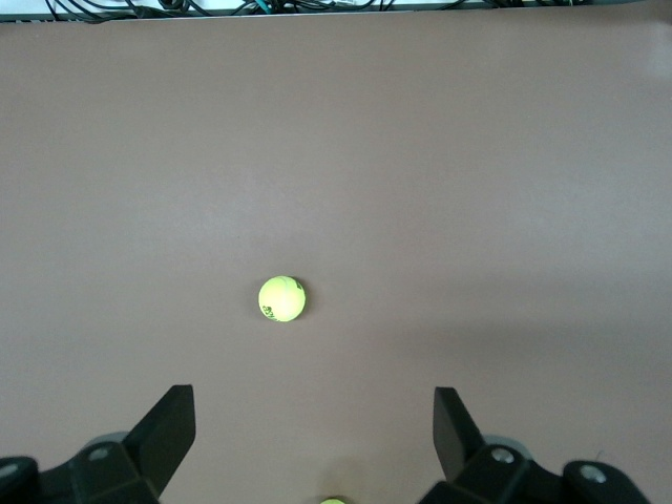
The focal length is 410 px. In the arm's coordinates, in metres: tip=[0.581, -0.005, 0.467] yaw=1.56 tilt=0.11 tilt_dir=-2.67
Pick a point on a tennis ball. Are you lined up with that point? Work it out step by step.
Tennis ball: pixel (280, 294)
Going straight down, the gripper lands at: (349, 298)
Gap right in the picture ~ -0.096 m
Gap up in the picture ~ 0.013 m
Picture right, in the arm's axes = (cos(yaw), sin(yaw)) = (cos(1.56), sin(1.56)) = (0.011, 1.000)
Picture up, in the arm's axes = (-sin(yaw), cos(yaw)) = (-1.000, 0.011)
Move = gap right * picture right + gap up * picture up = -0.096 * (0.011, 1.000) + 0.013 * (-1.000, 0.011) = (-0.014, -0.096) m
Target = tip + move = (0.581, -0.005) + (-0.014, -0.096) = (0.567, -0.101) m
Distance to move = sqrt((-0.014)**2 + (-0.096)**2) = 0.097 m
Lined up (within 0.02 m)? 0.097 >= 0.02, so no
